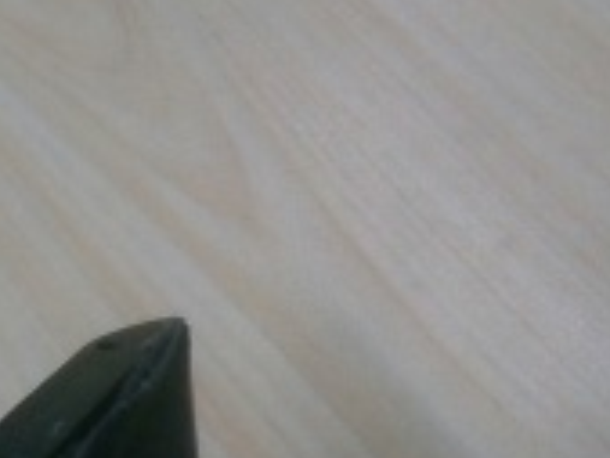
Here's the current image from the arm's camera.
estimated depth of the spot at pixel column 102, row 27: 7 inches
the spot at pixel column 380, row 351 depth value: 5 inches
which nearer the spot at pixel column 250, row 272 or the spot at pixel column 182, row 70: The spot at pixel column 250, row 272
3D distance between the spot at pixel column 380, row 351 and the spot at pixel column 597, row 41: 3 inches
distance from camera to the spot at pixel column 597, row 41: 6 inches
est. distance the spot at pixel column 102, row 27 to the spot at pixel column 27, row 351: 3 inches
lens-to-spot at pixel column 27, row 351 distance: 6 inches
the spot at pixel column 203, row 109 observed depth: 6 inches
